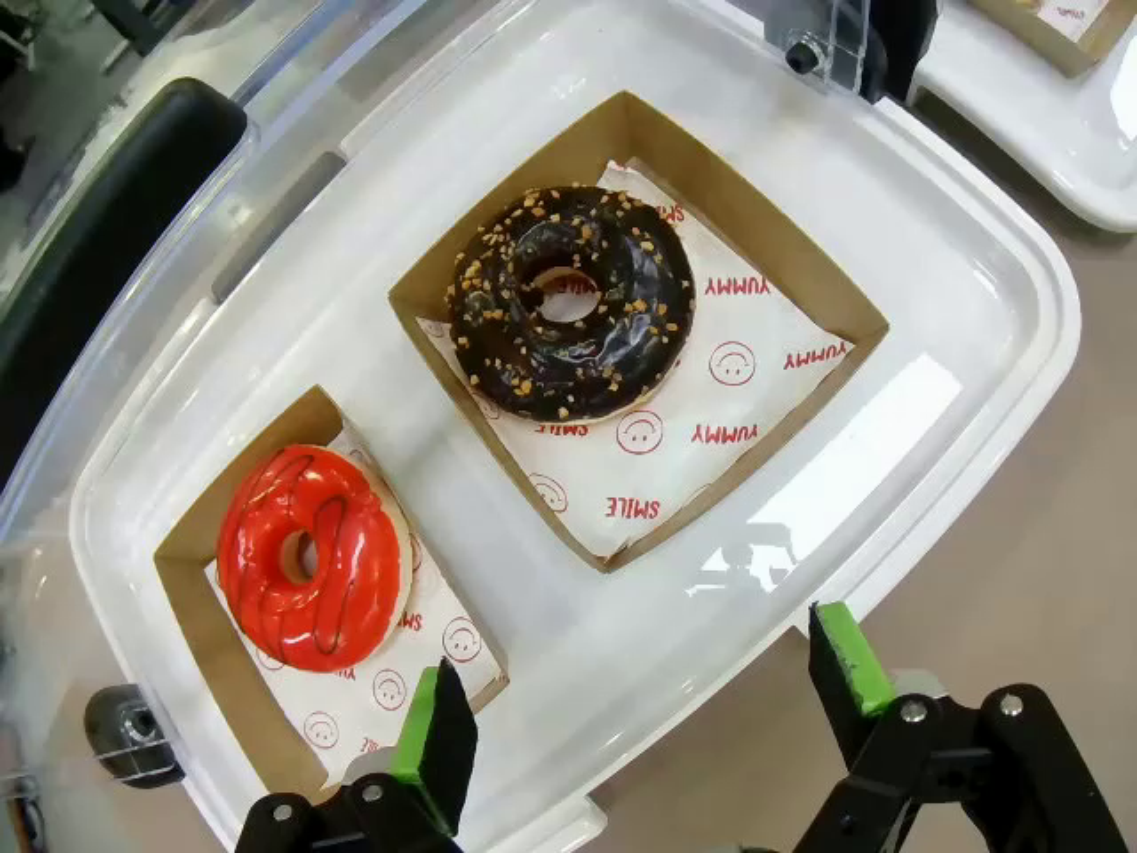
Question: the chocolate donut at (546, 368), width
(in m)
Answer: Approximately 0.089 metres.

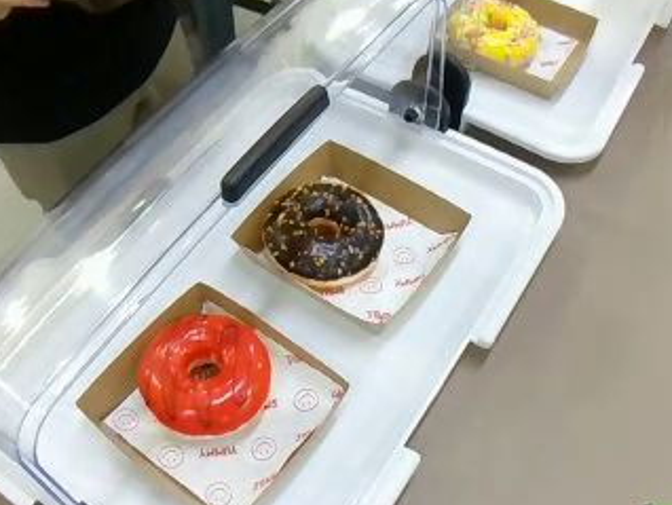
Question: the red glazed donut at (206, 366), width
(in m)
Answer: Approximately 0.088 metres.

